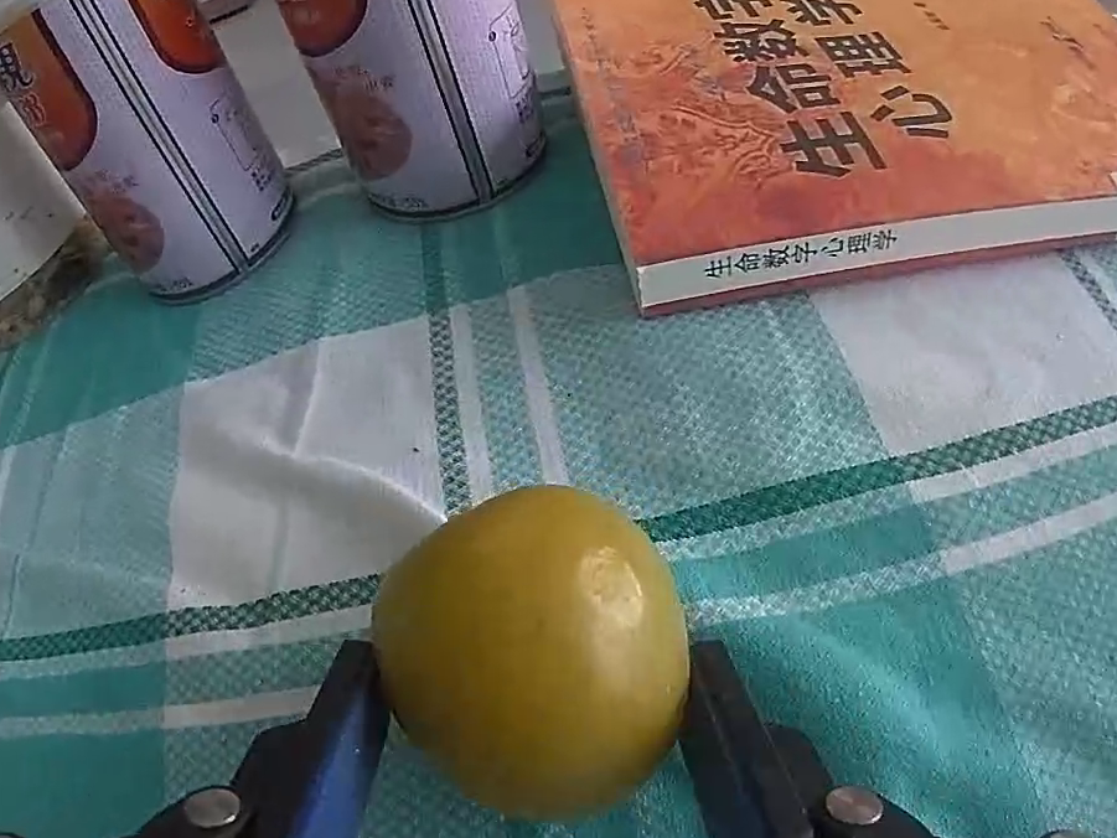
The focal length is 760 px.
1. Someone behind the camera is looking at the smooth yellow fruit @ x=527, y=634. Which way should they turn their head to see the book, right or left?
right
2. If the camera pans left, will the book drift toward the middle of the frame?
no
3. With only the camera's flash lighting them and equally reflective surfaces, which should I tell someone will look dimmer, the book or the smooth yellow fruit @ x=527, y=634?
the book
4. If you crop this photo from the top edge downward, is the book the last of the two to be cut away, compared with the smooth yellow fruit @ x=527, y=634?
no
